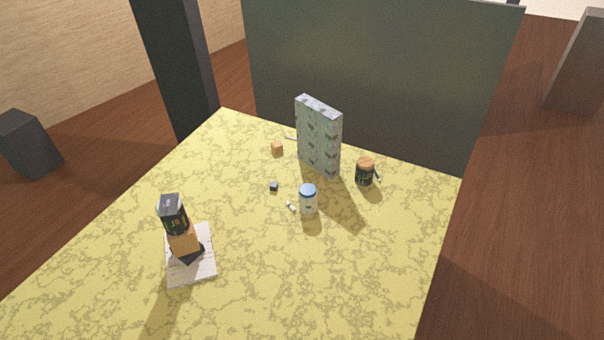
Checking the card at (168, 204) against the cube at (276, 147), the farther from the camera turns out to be the cube.
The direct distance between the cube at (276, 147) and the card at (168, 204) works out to 0.60 m.
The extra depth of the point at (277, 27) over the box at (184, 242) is 0.60 m.
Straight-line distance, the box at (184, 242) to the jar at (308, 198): 0.43 m.
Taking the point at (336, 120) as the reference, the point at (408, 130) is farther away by 0.49 m.
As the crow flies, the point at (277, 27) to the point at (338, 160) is 0.75 m.
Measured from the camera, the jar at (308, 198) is 1.29 m away.
